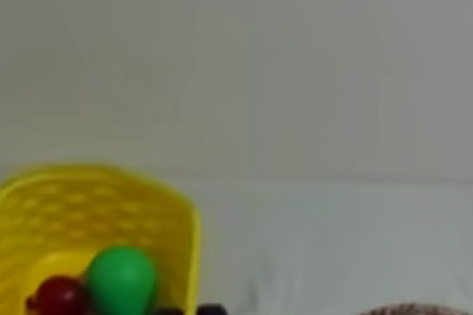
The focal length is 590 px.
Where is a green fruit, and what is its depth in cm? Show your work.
Pixel: (120, 271)
Opposite edges: (87, 280), (156, 291)
Apparent size = sqrt((156 - 87)^2 + (291 - 280)^2) = 70 px
Physical size ≈ 6.6 cm
Depth = focal length * physical size / apparent size = 590 * 6.6 / 70 = 55.6 cm
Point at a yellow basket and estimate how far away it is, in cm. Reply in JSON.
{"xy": [72, 210], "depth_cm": 59.0}
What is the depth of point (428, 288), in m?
0.651
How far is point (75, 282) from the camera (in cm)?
55.6
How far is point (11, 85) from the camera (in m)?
0.662
